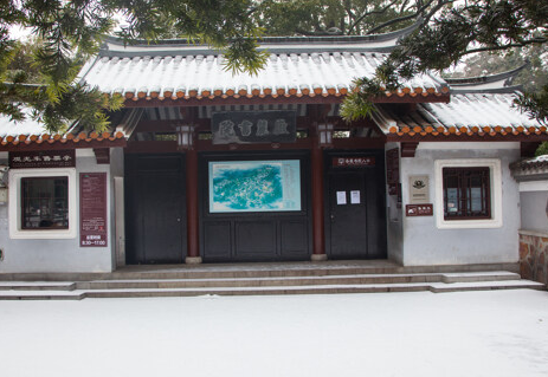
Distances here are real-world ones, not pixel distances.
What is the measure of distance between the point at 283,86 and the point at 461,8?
15.1ft

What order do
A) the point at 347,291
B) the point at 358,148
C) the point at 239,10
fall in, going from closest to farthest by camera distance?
the point at 239,10 → the point at 347,291 → the point at 358,148

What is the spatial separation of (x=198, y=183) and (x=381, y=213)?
3.21 m

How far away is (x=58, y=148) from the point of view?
23.6 ft

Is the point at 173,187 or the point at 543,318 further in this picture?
the point at 173,187

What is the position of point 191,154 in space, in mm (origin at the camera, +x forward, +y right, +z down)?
(8389, -1380, -571)

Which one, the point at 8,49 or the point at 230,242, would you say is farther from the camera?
the point at 230,242

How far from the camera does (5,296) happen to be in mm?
7000

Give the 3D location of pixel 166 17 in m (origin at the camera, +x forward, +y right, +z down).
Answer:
(3.15, -0.67, -1.07)

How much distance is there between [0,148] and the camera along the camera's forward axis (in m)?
7.15

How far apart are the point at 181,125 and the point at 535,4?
592 centimetres

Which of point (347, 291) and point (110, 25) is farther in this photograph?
point (347, 291)

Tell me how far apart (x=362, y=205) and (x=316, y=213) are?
88 centimetres

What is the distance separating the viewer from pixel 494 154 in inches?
320

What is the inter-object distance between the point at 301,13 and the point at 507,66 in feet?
61.2

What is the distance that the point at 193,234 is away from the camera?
27.8ft

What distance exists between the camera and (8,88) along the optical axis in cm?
309

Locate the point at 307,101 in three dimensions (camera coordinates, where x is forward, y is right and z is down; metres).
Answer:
(7.46, 0.48, -1.28)

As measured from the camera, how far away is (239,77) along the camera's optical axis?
8.23m

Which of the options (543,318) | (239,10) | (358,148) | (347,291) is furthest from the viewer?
(358,148)

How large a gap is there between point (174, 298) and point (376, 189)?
157 inches

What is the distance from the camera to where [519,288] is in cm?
748

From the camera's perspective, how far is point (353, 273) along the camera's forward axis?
784 centimetres
